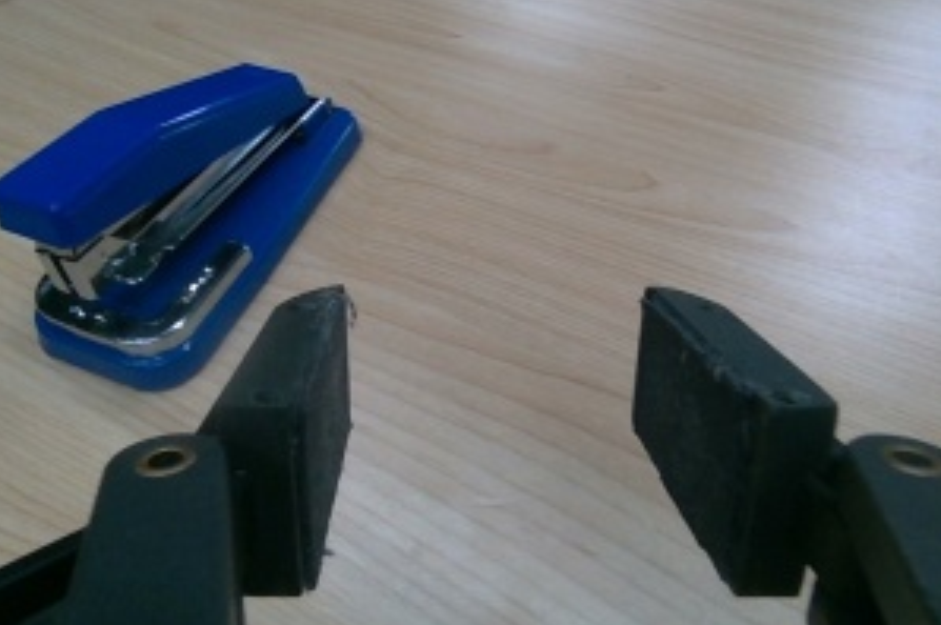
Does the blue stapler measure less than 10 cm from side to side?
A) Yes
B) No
A) Yes
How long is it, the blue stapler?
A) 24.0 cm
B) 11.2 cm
B) 11.2 cm
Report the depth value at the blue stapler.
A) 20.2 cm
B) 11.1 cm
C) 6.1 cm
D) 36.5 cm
A) 20.2 cm
